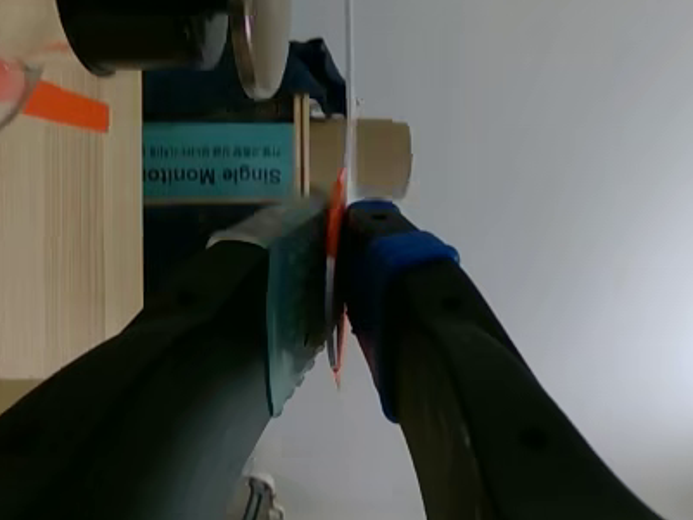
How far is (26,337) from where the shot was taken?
0.350 m

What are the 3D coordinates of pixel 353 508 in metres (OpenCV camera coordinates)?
(0.030, 0.899, 2.531)

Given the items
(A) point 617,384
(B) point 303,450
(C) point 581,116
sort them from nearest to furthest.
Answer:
1. (C) point 581,116
2. (A) point 617,384
3. (B) point 303,450

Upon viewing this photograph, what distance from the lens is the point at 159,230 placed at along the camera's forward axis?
0.551 meters

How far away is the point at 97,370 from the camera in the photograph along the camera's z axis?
0.075m

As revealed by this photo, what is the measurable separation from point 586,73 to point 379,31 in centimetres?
33.5

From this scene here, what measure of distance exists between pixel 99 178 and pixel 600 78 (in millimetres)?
849

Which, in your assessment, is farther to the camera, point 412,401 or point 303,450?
point 303,450

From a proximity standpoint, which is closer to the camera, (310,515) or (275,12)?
(275,12)

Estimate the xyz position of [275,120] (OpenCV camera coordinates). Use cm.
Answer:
(-6.0, -12.1, 58.3)

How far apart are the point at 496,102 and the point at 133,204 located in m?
0.743

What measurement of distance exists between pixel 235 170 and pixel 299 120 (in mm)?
70

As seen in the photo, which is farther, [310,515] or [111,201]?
[310,515]

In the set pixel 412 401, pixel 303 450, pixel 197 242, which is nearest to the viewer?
pixel 412 401

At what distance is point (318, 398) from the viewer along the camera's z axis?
189.3 centimetres

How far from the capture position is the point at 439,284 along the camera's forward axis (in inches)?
3.79

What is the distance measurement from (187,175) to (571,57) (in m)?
0.684

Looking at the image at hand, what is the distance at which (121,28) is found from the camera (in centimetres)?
13.3

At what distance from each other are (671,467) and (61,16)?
2.425 meters

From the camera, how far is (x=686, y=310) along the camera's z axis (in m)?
1.491

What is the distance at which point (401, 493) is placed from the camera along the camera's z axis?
238.5 cm

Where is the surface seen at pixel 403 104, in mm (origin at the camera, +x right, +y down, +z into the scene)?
(94, -255, 1094)

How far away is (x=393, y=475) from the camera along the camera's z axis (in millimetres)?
2282
